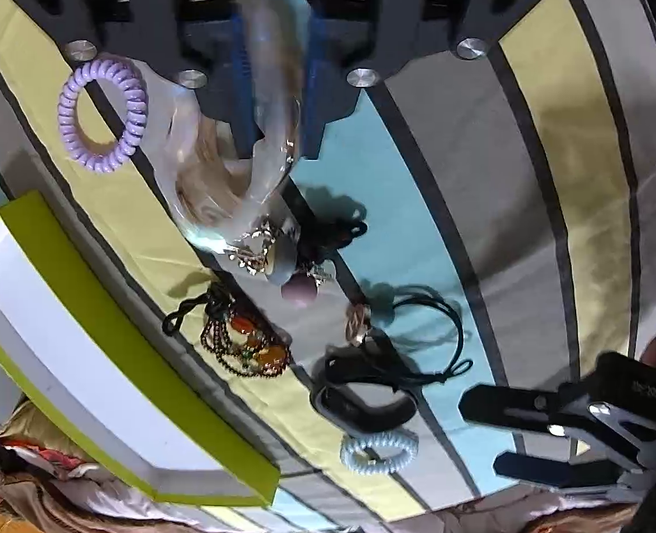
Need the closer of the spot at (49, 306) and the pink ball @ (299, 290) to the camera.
pink ball @ (299, 290)
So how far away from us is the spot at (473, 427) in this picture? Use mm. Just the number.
222
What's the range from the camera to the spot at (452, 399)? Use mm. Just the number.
206
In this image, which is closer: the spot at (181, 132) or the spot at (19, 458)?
spot at (181, 132)
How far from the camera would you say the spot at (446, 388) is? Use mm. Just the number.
201
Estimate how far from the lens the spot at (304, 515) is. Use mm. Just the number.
321
